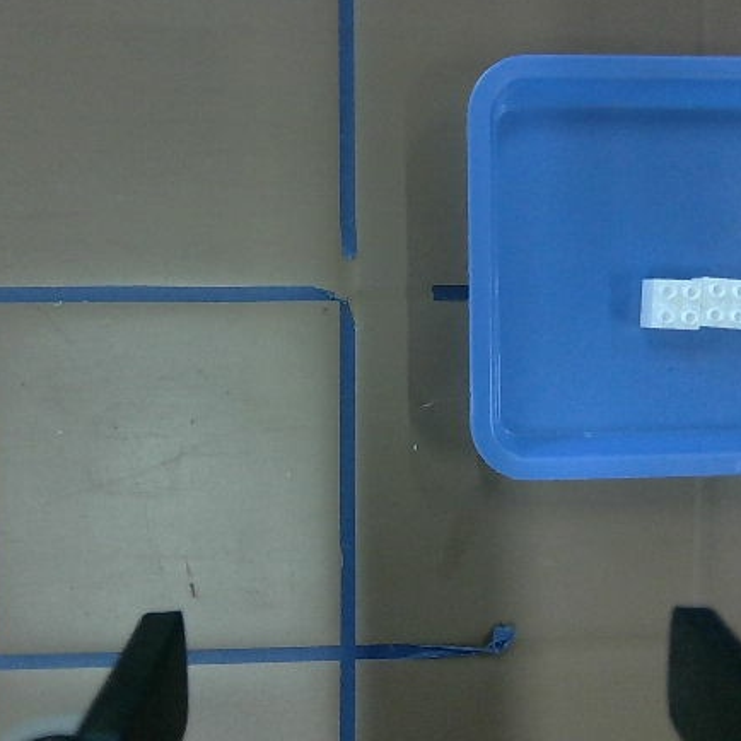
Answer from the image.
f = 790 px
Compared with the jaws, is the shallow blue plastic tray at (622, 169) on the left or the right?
Right, no doubt.
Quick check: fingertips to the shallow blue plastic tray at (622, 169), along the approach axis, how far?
15 inches ahead.
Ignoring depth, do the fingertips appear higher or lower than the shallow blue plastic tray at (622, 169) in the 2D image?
In the 2D image, the fingertips appear lower than the shallow blue plastic tray at (622, 169).
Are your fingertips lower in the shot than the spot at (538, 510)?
Yes.
